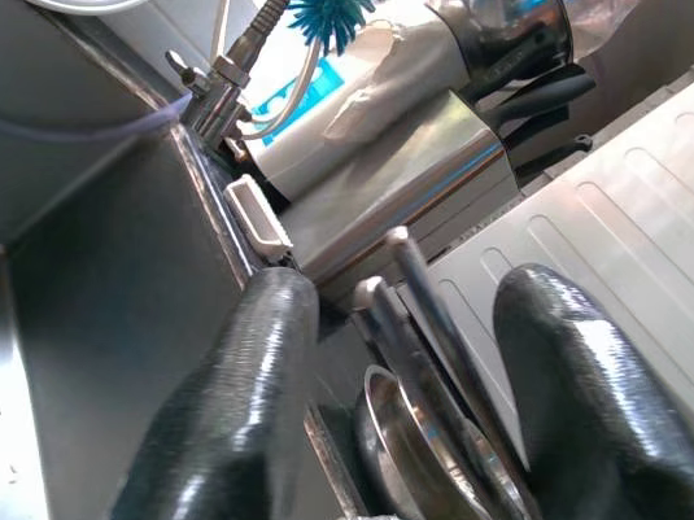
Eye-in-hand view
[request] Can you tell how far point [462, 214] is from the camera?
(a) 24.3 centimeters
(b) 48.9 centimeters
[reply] b
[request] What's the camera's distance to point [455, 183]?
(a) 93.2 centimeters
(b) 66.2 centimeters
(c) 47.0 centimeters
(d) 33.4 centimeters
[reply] c
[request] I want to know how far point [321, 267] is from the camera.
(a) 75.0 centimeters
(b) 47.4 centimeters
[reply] b
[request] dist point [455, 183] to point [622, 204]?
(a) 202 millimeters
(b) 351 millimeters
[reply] b
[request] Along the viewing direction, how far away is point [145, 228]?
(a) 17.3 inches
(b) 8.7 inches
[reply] a
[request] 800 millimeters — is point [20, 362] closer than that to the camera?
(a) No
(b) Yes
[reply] b
